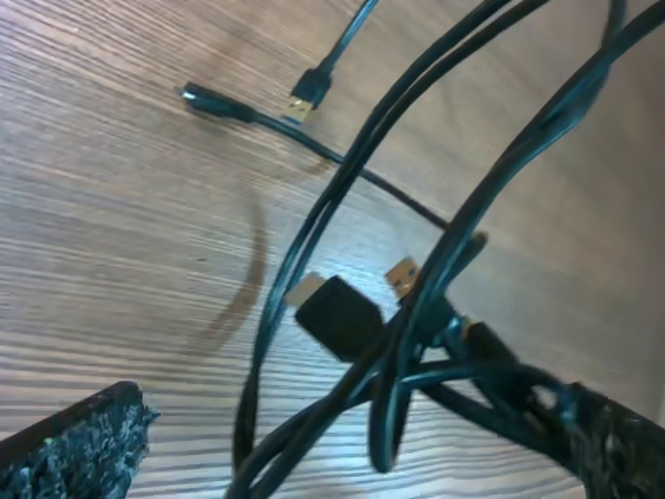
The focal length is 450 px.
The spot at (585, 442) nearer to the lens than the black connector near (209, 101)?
yes

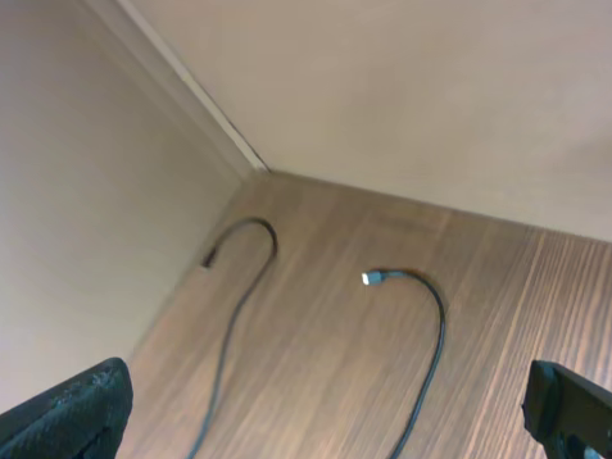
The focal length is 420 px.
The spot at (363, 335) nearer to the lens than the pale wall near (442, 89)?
no

